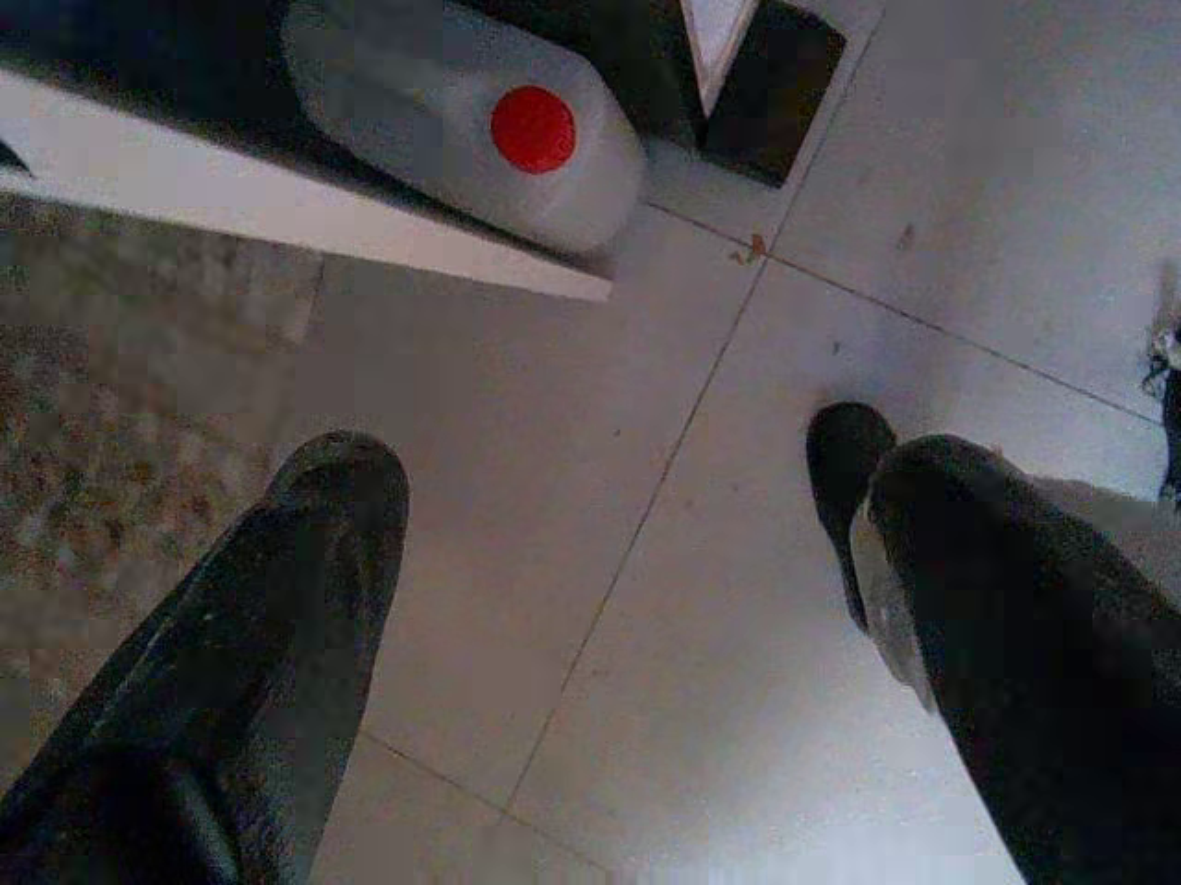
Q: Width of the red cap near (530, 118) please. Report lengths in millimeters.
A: 42 millimeters
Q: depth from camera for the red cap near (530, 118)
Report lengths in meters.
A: 0.375 meters
